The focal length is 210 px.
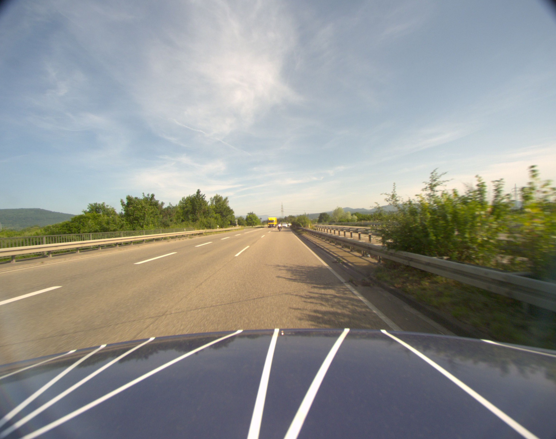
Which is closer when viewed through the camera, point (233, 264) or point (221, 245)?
point (233, 264)

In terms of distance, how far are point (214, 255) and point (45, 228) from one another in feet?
236

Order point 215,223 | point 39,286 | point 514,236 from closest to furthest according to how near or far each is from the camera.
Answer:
point 514,236 < point 39,286 < point 215,223

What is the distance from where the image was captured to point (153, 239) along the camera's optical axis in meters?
19.0

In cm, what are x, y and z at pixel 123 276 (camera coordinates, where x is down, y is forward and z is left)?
(191, 681, 518)

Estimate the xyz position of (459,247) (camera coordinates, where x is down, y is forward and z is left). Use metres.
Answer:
(0.50, 3.65, -3.18)

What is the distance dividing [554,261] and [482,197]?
1640 millimetres

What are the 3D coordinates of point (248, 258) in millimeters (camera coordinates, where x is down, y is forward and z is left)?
(1831, 9680, 1408)

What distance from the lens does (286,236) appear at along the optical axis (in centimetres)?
2213

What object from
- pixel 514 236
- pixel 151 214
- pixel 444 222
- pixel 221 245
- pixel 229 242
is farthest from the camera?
pixel 151 214

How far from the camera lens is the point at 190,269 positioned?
7575mm

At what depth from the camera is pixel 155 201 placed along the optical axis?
32.0 m

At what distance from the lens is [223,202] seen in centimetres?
5254

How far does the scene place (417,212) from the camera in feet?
16.4

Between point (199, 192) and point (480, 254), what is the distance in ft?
150

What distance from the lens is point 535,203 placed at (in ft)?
8.89

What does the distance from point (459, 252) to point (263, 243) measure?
503 inches

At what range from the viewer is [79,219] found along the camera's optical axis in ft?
137

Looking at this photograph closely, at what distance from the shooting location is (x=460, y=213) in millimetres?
4102

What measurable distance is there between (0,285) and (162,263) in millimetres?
4310

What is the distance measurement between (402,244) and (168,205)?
1403 inches

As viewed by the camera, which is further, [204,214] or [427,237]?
[204,214]

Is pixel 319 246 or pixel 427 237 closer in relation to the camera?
pixel 427 237
